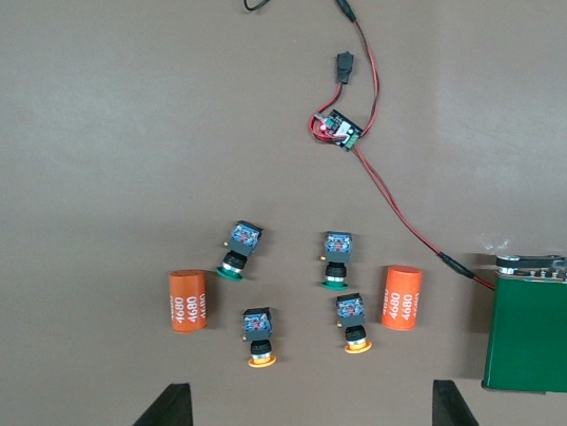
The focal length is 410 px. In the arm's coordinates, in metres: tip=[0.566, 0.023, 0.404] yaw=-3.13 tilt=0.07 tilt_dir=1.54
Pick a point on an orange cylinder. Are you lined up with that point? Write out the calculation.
Orange cylinder: at (404, 279)
Going straight down, the gripper lands at: (334, 236)
Gap right in the image ≈ 0.091 m
Gap up in the image ≈ -0.056 m
Image right, in the arm's axes = (cos(yaw), sin(yaw)) = (cos(-3.13), sin(-3.13)) = (-1.000, -0.012)
Image up, in the arm's axes = (-sin(yaw), cos(yaw)) = (0.012, -1.000)
Move = gap right × image right + gap up × image up = 0.091 × (-1.000, -0.012) + (-0.056) × (0.012, -1.000) = (-0.092, 0.055) m
Target = tip + move = (0.566, 0.023) + (-0.092, 0.055) = (0.474, 0.078) m
Distance to move = √((-0.092)² + 0.055²) = 0.107 m
Lined up (within 0.02 m)? 0.107 ≥ 0.02, so no
